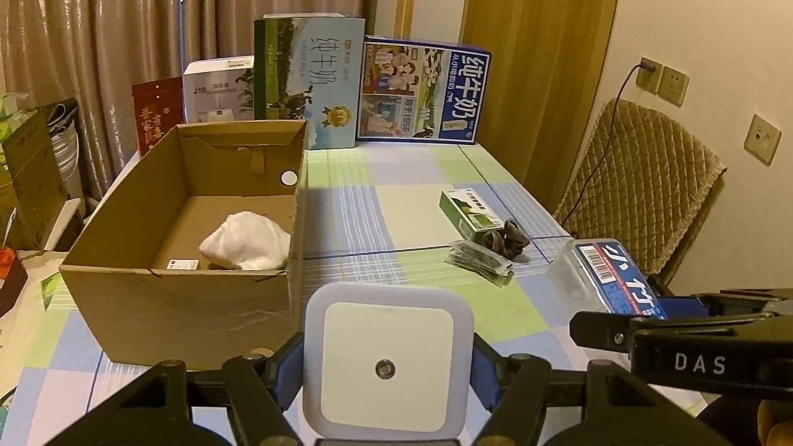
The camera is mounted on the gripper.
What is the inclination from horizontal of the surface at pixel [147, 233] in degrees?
88°

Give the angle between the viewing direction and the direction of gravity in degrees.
56°

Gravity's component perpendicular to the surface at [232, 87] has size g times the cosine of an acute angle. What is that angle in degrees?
89°

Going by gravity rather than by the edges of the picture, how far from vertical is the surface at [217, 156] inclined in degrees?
0°

